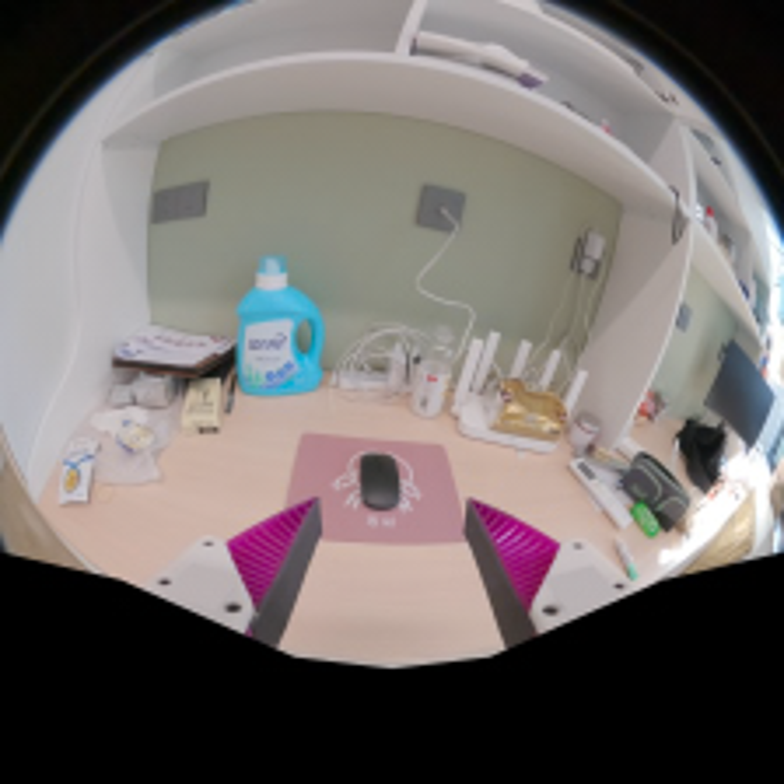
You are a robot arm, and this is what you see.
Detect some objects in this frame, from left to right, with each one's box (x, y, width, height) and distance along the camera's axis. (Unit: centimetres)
1. blue detergent bottle: [238, 256, 88, 140], 51.2 cm
2. pink mouse pad: [287, 434, 179, 112], 47.8 cm
3. white power strip: [332, 371, 56, 21], 66.5 cm
4. black computer mouse: [360, 455, 39, 56], 45.2 cm
5. clear plastic bottle: [410, 326, 45, 90], 57.4 cm
6. white wifi router: [452, 332, 136, 123], 64.3 cm
7. gold bag: [490, 378, 77, 63], 56.5 cm

